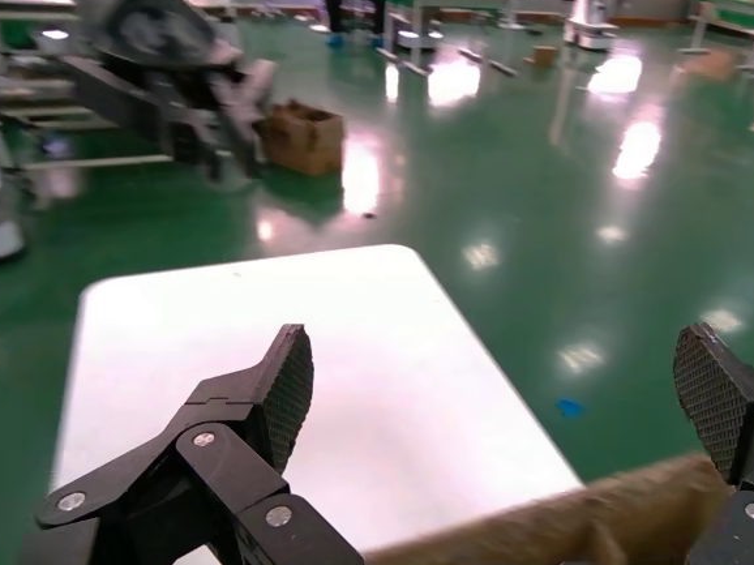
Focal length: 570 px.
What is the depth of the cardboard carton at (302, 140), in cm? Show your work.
Physical size ≈ 28.6 cm
Edges: (293, 168), (313, 108)
Apparent size = sqrt((313 - 293)^2 + (168 - 108)^2) = 63 px
Distance = focal length * physical size / apparent size = 570 * 28.6 / 63 = 258.8 cm
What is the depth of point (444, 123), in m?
3.221
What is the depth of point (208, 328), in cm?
82.4
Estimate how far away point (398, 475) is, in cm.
64.3
